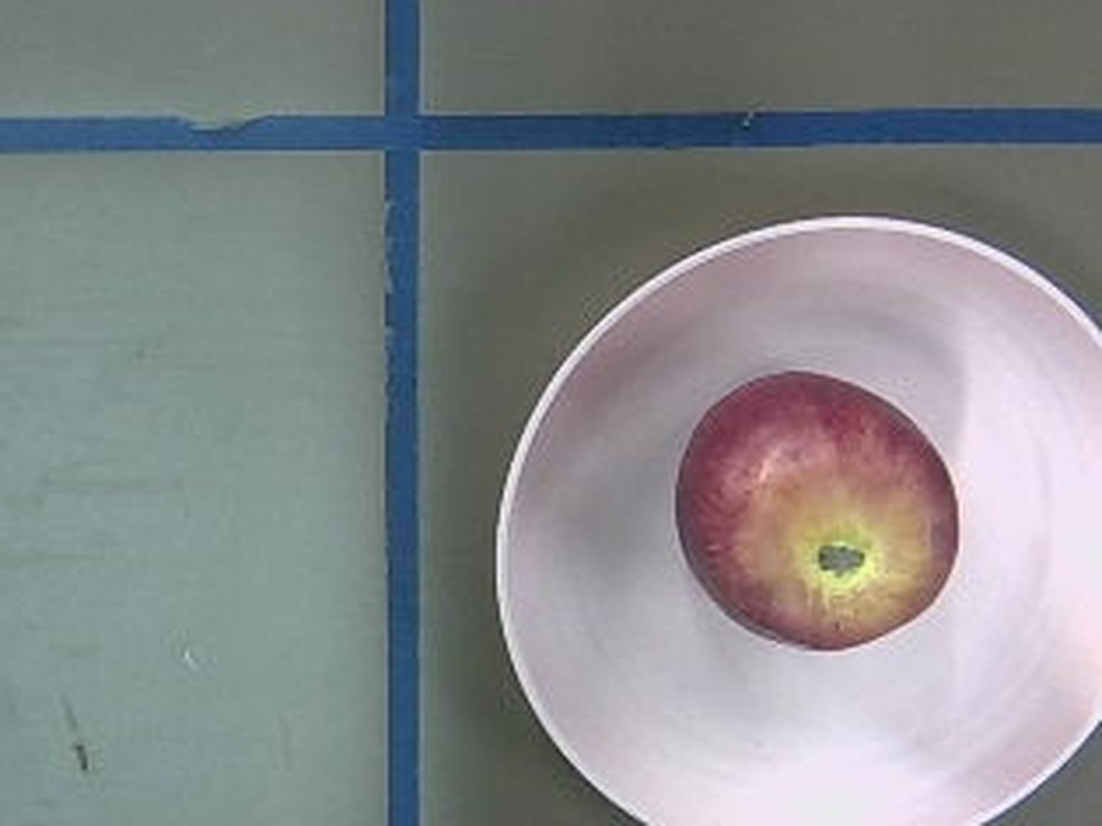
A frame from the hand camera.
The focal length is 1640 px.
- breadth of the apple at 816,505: 7.7 cm
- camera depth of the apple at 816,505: 42.4 cm
